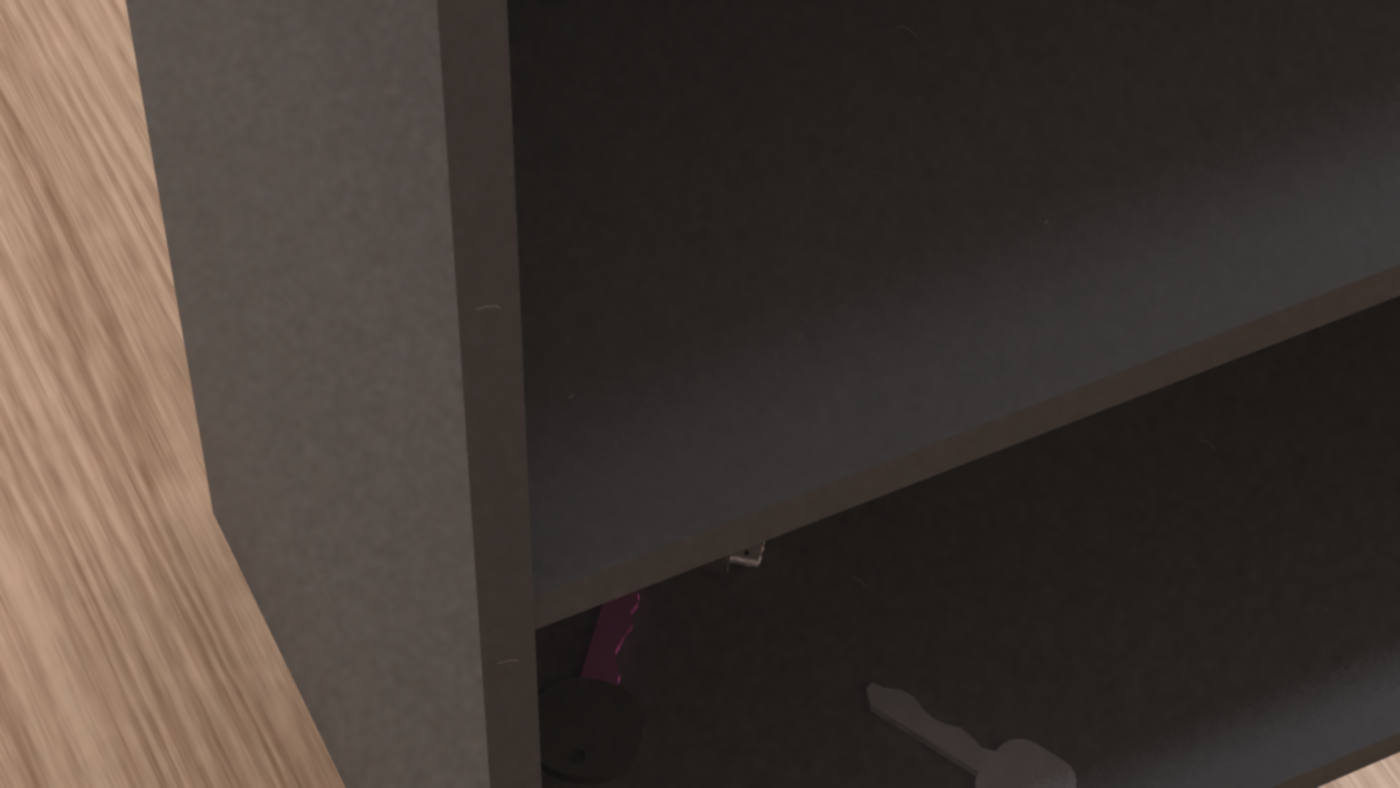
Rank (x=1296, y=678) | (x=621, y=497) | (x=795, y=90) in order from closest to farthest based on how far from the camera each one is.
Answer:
1. (x=621, y=497)
2. (x=795, y=90)
3. (x=1296, y=678)

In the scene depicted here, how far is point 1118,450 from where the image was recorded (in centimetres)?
79.2

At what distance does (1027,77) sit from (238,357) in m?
0.171

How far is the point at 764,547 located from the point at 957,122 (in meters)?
0.184

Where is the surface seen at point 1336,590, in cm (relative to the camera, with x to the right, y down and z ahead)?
(14.5, 4.5, 76.8)

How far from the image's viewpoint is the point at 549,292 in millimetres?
587

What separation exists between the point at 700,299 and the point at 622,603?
18.6 centimetres

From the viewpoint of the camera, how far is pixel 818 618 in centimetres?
76.2

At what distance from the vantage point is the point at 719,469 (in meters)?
0.564

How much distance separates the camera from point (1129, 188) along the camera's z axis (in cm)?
60.3

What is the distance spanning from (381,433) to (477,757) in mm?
62

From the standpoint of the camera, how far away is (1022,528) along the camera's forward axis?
2.552ft

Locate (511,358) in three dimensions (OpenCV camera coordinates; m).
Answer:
(-0.028, -0.005, 0.497)

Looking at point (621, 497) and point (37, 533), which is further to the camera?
point (37, 533)

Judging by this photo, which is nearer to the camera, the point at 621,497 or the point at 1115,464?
the point at 621,497

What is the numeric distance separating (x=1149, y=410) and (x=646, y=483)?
0.264 meters

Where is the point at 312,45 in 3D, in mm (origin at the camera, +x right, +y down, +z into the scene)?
(-59, -53, 511)

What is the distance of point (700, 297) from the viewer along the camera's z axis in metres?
0.587

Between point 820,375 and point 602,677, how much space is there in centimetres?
18.9

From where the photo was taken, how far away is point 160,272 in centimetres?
83.4

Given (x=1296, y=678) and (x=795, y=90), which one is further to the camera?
(x=1296, y=678)

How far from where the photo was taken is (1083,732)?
744 millimetres

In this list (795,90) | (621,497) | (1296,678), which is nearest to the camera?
(621,497)
